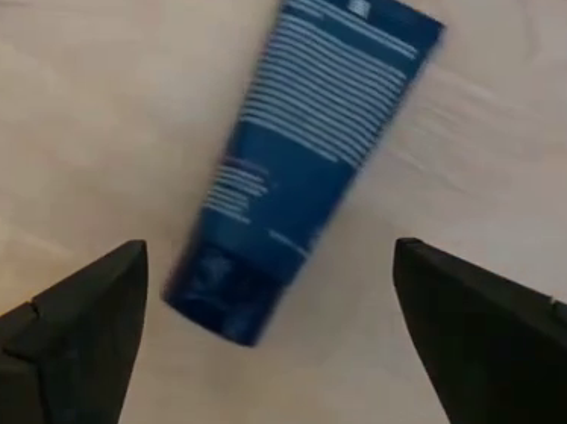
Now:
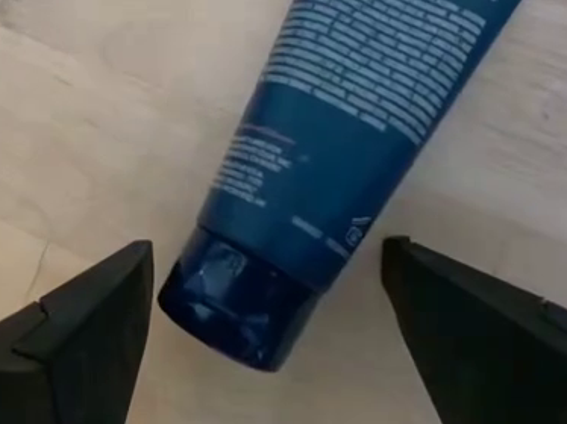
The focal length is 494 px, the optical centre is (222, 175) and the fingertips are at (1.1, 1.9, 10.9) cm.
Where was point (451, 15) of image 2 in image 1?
[380, 70]
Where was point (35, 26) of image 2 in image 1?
[12, 32]
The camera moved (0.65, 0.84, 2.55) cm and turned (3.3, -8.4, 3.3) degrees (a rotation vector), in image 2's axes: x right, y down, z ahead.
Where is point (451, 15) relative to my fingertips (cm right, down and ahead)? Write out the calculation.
Same point in image 1: (380, 70)
Lens distortion: small
Without the rotation = (380, 70) rotated by (-3.3, 8.4, -3.3) degrees = (456, 83)
Shift in y = 83 - 15 = 68 px
Pixels from centre = 83 - 175 = -92 px
Depth = (focal length * move down - pixels from centre * move ahead) / shift = (494 * 0.84 - (-92) * 2.55) / 68 = (414.96 - (-234.6)) / 68 = 649.56 / 68 = 9.6 cm
Right of the camera = (x - centre x) * depth / focal length = (451 - 222) * 9.6 / 494 = 4.5 cm
Down from the camera = (y - centre y) * depth / focal length = (15 - 175) * 9.6 / 494 = -3.1 cm
Offset = (right, down, depth) - fingertips = (4.5, -3.1, 9.6) - (1.1, 1.9, 10.9) = (3.4, -5.0, -1.3) cm
Between the fingers? no
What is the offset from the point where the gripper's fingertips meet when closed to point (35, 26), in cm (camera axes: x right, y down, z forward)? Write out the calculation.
Same point in image 1: (12, 32)
Lens distortion: small
Without the rotation = (12, 32) rotated by (-3.3, 8.4, -3.3) degrees = (89, 78)
Shift in x = 89 - 35 = 54 px
Pixels from centre = 89 - 222 = -133 px
Depth = (focal length * move right - pixels from centre * move ahead) / shift = (494 * 0.65 - (-133) * 2.55) / 54 = (321.1 - (-339.15)) / 54 = 660.25 / 54 = 12.2 cm
Right of the camera = (x - centre x) * depth / focal length = (35 - 222) * 12.2 / 494 = -4.6 cm
Down from the camera = (y - centre y) * depth / focal length = (26 - 175) * 12.2 / 494 = -3.7 cm
Offset = (right, down, depth) - fingertips = (-4.6, -3.7, 12.2) - (1.1, 1.9, 10.9) = (-5.7, -5.6, 1.3) cm
Between the fingers? no
